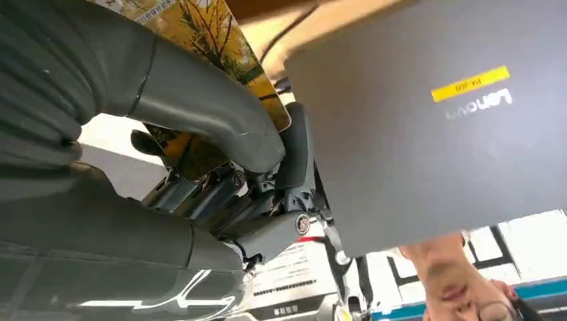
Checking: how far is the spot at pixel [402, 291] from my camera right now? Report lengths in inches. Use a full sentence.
The range from the camera to the spot at pixel [402, 291] is 207.6 inches.
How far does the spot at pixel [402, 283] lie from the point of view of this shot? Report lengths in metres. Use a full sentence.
Along the camera's viewing axis, the spot at pixel [402, 283] is 5.291 metres out.
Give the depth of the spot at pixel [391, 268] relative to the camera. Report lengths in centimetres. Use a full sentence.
The spot at pixel [391, 268] is at a depth of 535.2 centimetres.
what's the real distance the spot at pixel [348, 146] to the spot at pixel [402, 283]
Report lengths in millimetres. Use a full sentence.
The Euclidean distance from the spot at pixel [348, 146] to the spot at pixel [402, 283] measures 5825 millimetres.
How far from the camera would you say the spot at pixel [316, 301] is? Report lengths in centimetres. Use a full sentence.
The distance from the camera to the spot at pixel [316, 301] is 533.0 centimetres.
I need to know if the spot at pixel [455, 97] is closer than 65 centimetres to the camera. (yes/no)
Yes
